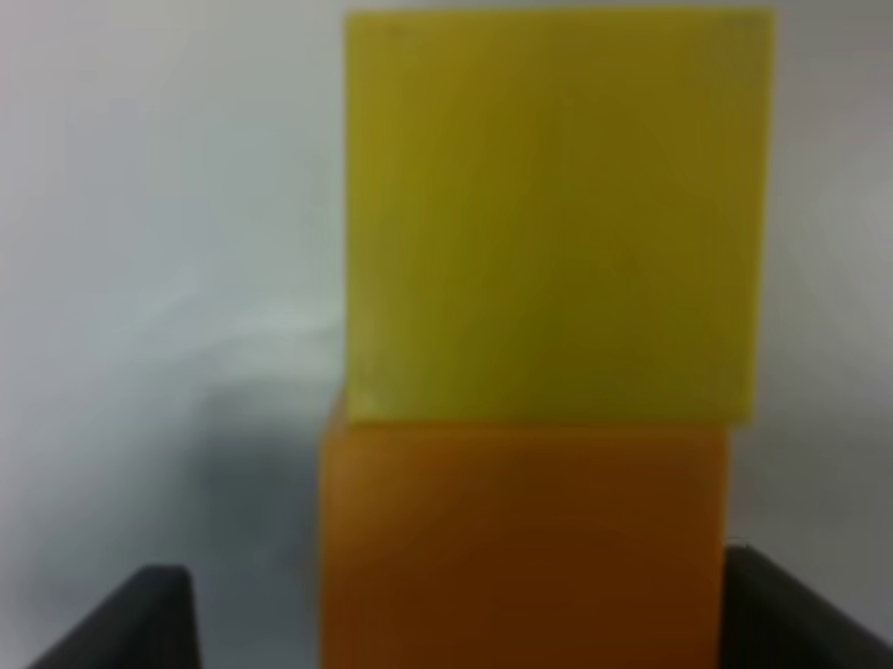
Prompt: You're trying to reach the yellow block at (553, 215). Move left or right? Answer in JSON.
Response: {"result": "right"}

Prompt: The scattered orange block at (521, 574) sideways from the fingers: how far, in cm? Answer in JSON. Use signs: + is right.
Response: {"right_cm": 0.9}

